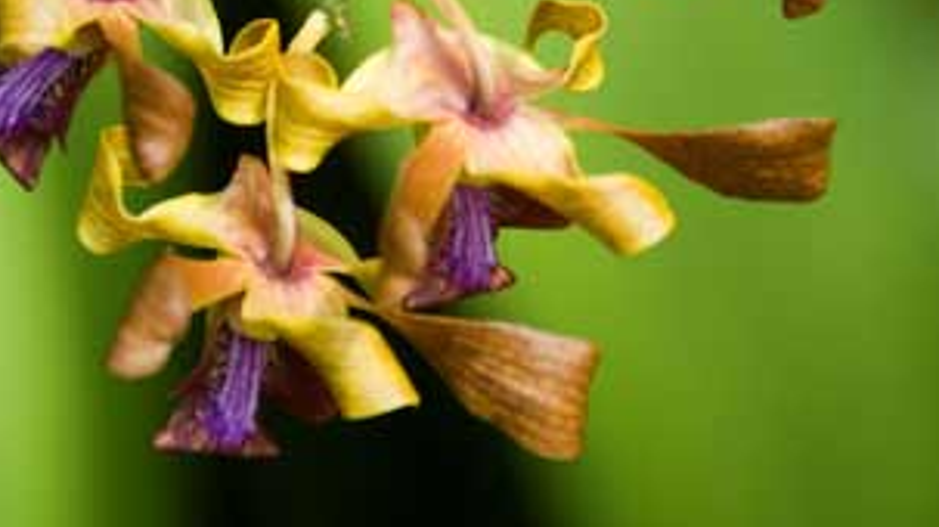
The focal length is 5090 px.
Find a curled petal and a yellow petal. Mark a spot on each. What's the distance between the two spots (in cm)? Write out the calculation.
Curled petal: at (745, 156), depth ≈ 64.3 cm
Yellow petal: at (509, 376), depth ≈ 64.2 cm
Difference across the image ≈ 4.1 cm
Depth difference = 64.3 − 64.2 = 0.1 cm
Total distance = √(difference across the image² + depth difference²) = √(4.1² + 0.1²) = 4.1 cm
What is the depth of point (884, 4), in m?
0.835
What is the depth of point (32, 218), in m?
0.831
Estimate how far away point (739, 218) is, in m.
0.826
